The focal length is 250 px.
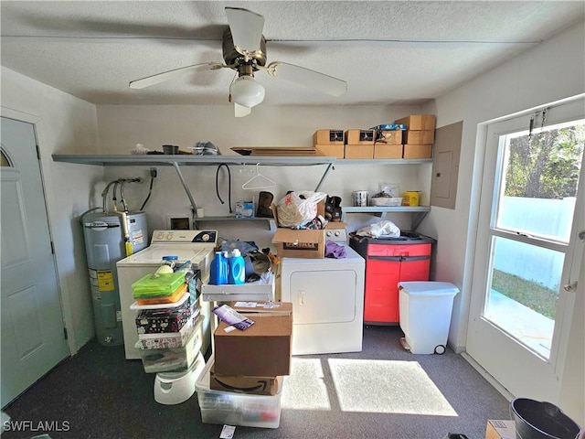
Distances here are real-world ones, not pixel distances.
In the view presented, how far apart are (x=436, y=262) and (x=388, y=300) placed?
2.00 feet

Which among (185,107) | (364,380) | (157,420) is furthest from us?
(185,107)

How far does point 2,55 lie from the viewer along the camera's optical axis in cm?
151

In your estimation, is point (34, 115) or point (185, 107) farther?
point (185, 107)

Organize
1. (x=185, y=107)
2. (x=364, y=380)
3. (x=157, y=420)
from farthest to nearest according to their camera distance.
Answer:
(x=185, y=107), (x=364, y=380), (x=157, y=420)

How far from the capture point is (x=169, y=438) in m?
1.48

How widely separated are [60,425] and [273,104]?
2.97 m

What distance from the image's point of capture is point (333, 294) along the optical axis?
2.15 m

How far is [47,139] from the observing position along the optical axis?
1.98 meters

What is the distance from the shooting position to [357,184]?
276 centimetres

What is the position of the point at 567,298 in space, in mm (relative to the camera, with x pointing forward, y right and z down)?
(1401, 1541, 444)

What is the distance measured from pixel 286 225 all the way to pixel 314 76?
4.06 ft

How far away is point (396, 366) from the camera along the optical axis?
205 cm

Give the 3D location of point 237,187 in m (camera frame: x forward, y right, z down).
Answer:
(2.69, -0.59, -0.34)

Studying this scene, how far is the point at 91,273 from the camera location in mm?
2254

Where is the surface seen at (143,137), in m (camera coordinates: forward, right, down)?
(2.60, -1.54, -0.85)

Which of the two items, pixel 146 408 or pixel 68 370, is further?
pixel 68 370

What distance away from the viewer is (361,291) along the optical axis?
2.16 m

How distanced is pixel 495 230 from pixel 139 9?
8.39 feet

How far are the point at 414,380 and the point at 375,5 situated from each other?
2384mm

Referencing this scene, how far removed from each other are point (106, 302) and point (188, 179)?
137 centimetres

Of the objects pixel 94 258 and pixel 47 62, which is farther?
pixel 94 258

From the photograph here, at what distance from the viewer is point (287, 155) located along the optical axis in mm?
2061
